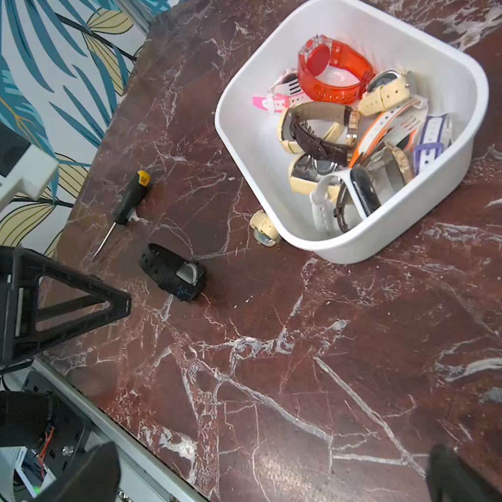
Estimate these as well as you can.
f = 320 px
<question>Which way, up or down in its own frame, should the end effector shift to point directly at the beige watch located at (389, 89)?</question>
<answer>Up.</answer>
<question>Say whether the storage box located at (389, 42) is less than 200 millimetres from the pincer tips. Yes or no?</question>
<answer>No.</answer>
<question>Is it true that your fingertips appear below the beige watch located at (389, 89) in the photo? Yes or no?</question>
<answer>Yes.</answer>
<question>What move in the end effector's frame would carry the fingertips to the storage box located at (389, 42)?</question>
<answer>Right: 100 millimetres, up: 134 millimetres, forward: 258 millimetres.</answer>
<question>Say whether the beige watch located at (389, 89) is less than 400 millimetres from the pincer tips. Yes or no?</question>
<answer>Yes.</answer>
